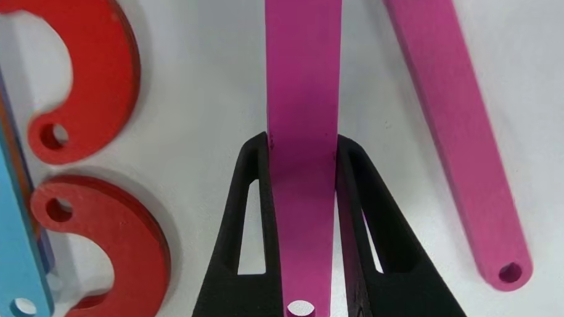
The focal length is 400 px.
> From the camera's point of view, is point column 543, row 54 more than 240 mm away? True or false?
false
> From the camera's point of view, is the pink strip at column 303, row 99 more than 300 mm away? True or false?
false
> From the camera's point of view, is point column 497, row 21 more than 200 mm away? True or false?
false
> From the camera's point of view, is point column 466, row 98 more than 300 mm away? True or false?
false
